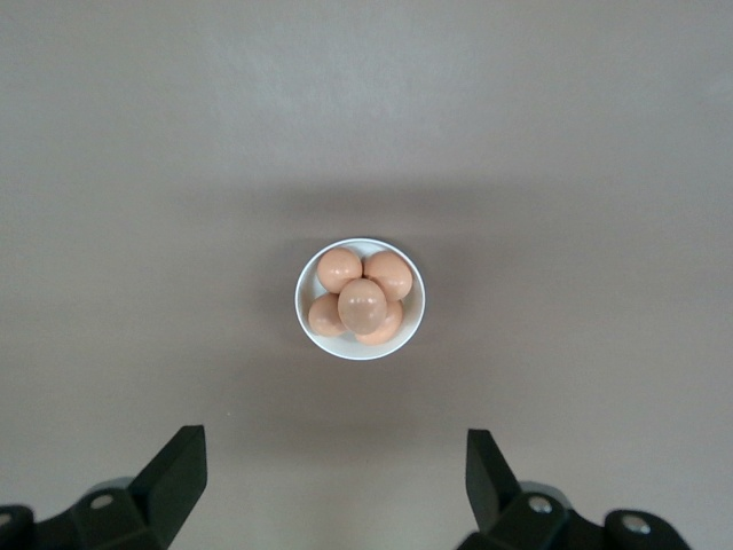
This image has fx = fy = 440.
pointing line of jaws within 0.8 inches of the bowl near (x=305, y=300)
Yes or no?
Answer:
no
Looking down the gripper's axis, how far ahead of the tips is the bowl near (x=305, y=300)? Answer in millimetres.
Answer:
Around 258 millimetres to go.
